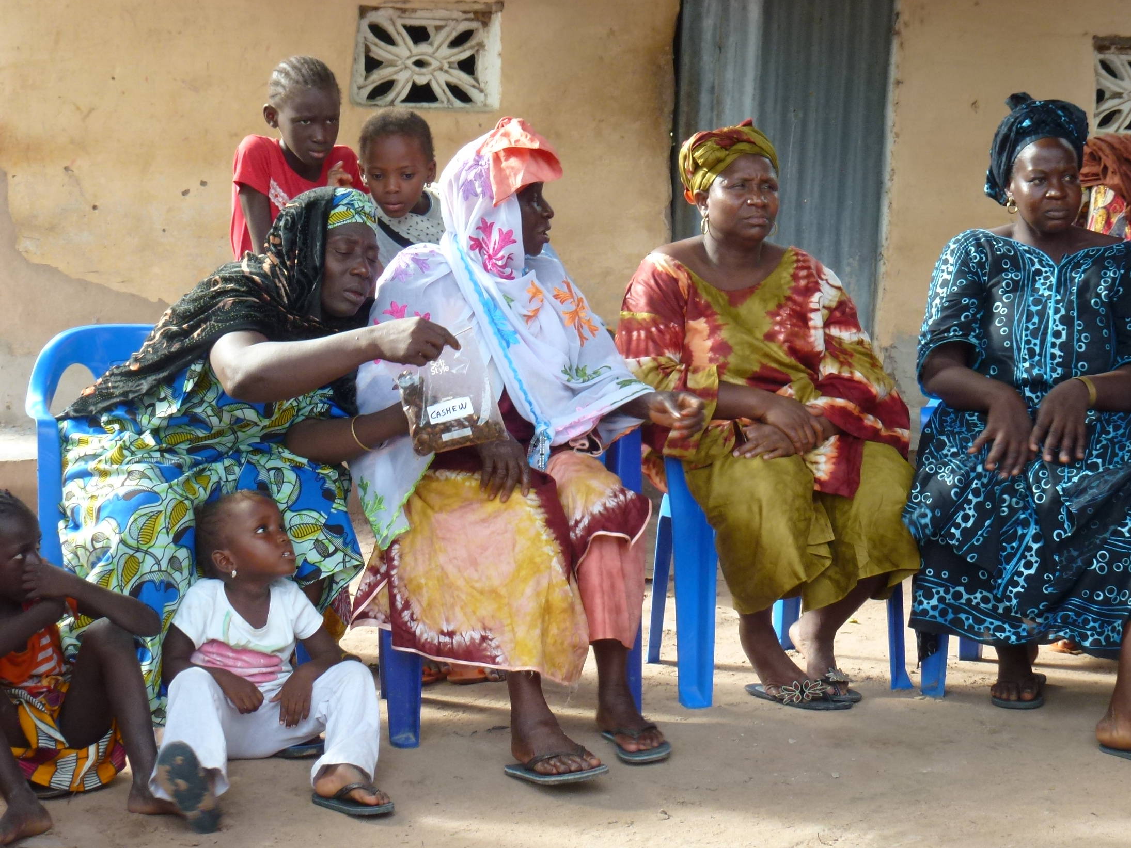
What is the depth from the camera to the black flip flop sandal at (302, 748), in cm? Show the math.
Edge pixels: (274, 757), (323, 738)
True size parallel to the image plane ≈ 13.6 cm
Size in the image = sqrt((323 - 274)^2 + (757 - 738)^2) = 53 px
Focal length ≈ 1420 px
Depth = focal length * true size / size in the image = 1420 * 13.6 / 53 = 364.4 cm
